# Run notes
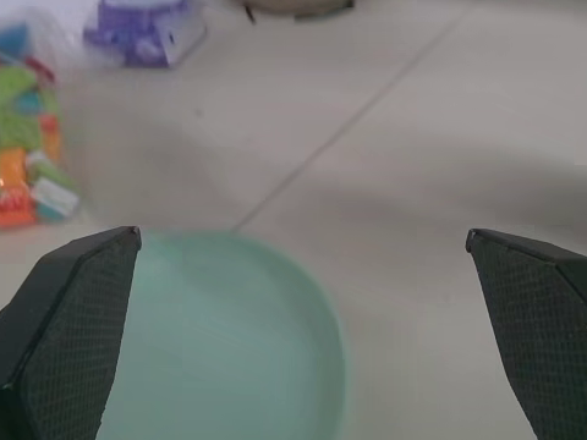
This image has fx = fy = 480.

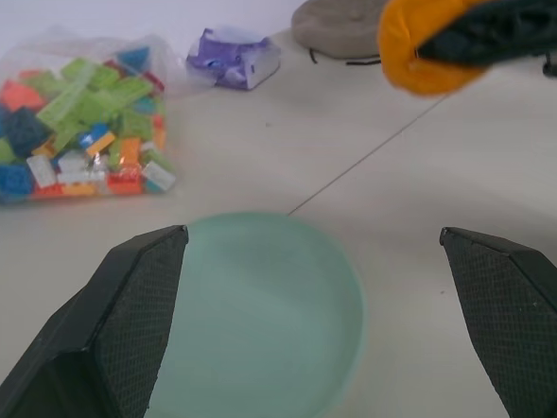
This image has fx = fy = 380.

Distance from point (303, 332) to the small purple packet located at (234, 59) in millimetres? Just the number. 441
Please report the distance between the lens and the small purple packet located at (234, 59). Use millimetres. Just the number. 559
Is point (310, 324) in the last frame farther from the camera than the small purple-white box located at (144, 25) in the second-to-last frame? Nope.
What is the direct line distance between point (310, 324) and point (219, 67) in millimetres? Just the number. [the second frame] 436
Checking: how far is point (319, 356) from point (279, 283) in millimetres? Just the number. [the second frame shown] 67
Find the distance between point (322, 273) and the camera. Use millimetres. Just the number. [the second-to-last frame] 303
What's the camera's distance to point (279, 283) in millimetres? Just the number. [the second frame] 291
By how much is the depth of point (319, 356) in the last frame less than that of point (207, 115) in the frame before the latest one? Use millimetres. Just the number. 215
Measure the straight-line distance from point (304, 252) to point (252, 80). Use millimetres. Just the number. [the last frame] 340
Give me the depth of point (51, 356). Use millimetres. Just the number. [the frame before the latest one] 62
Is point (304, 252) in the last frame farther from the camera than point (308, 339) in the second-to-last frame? Yep.
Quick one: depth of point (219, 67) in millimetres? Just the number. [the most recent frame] 562
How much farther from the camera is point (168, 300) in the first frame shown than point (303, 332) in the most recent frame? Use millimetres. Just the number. 39
